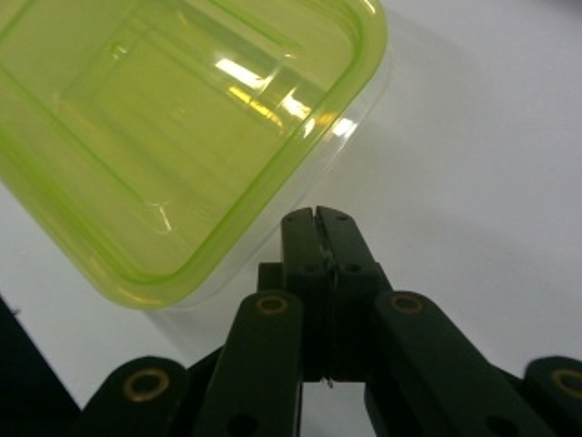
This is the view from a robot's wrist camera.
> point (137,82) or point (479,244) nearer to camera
point (479,244)
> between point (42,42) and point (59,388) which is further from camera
point (42,42)
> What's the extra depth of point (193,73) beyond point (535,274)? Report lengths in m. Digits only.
0.04
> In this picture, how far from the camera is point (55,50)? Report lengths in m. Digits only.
0.19
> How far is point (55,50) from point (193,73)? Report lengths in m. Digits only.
0.08
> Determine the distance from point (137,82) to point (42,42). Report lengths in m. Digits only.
0.06
